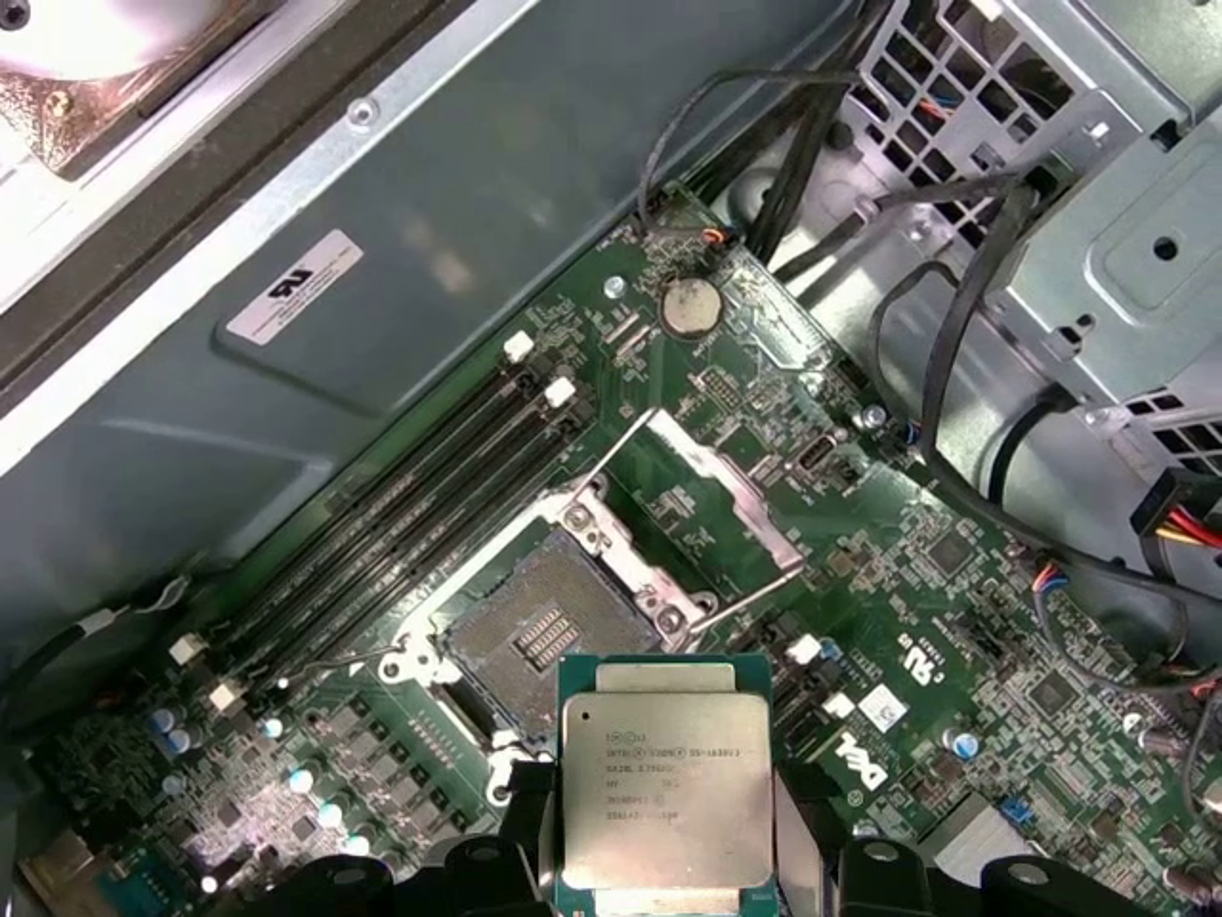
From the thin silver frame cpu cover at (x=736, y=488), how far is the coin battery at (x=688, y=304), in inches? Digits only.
2.6
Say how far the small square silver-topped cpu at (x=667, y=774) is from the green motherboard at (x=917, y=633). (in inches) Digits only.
5.8
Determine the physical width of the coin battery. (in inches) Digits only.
0.9
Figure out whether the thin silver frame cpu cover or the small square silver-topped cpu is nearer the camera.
small square silver-topped cpu
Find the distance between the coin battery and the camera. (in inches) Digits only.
10.3
